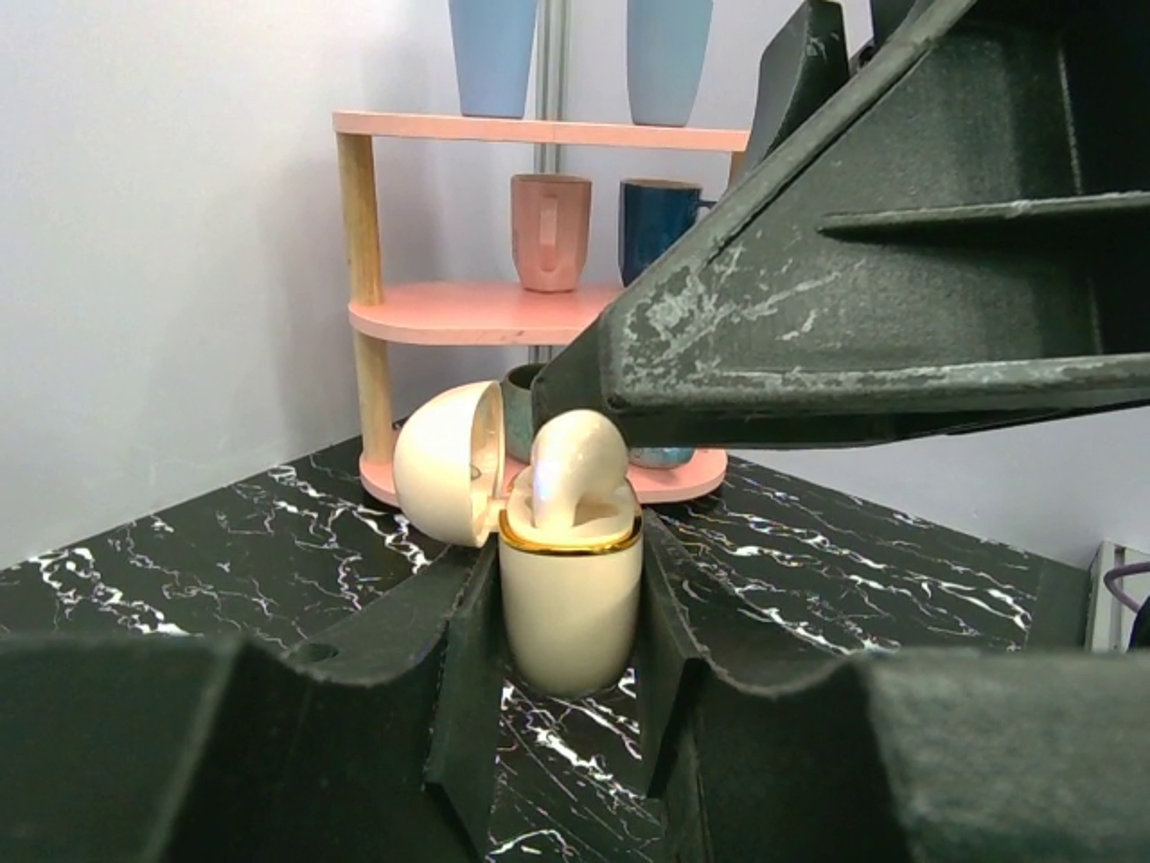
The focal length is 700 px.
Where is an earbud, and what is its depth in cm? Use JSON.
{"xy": [581, 450], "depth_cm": 10.8}
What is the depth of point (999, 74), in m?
0.099
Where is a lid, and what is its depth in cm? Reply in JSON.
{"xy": [450, 448], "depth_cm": 10.0}
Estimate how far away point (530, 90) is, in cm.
89.9
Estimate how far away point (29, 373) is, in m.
0.556
